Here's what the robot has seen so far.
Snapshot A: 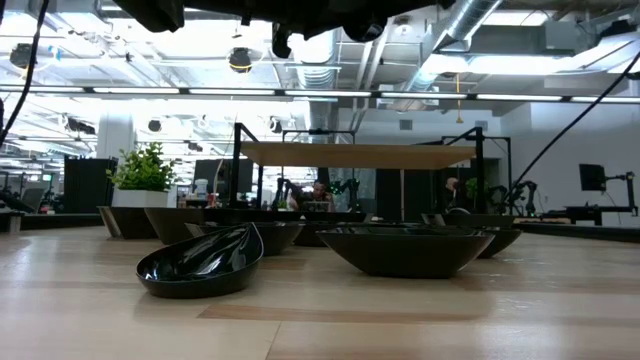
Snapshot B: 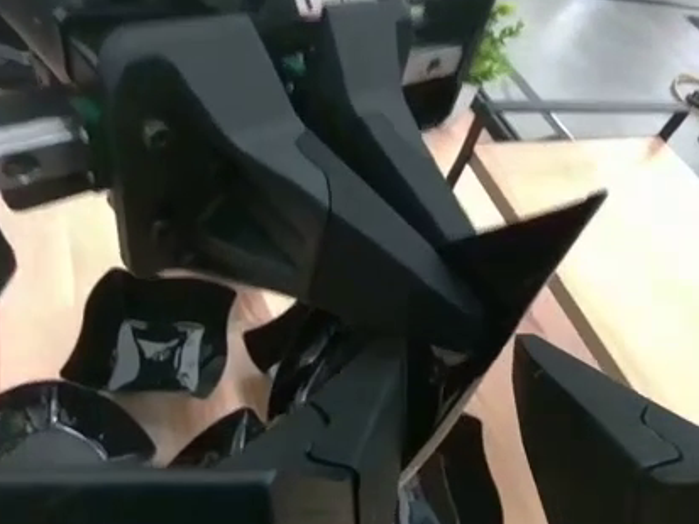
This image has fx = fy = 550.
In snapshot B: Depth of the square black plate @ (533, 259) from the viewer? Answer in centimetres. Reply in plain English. It's about 9.1 cm away.
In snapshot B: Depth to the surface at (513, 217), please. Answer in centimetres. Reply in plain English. Around 34.0 cm.
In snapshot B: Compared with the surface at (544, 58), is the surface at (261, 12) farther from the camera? nope
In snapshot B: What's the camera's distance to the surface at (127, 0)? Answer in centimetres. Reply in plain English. That's 13.3 cm.
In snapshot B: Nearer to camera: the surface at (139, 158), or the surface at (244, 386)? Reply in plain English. The surface at (139, 158) is in front.
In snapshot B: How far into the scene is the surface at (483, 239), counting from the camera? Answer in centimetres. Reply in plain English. Looks like 9.9 cm.
